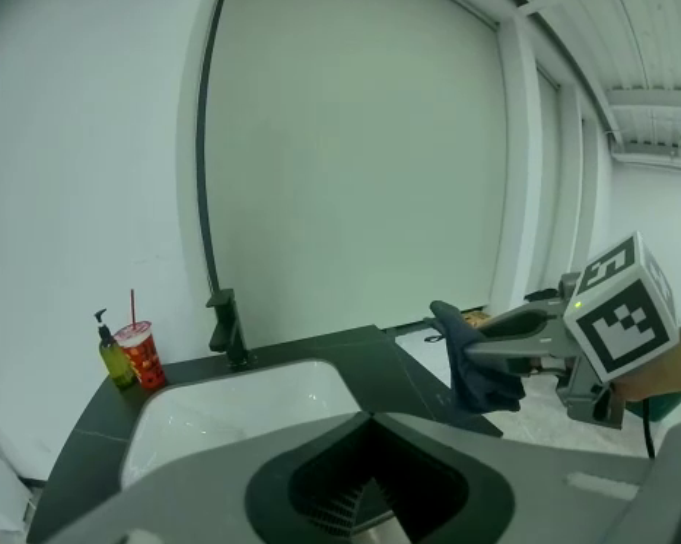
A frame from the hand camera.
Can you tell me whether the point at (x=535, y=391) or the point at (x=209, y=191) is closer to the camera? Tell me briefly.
The point at (x=209, y=191) is closer to the camera.
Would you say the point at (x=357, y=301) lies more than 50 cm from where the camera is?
yes
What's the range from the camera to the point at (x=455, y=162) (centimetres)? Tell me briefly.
Approximately 94.6 cm.
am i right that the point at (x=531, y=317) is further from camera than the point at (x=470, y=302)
no
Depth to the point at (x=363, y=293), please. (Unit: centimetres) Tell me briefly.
I'd estimate 94.9 cm.
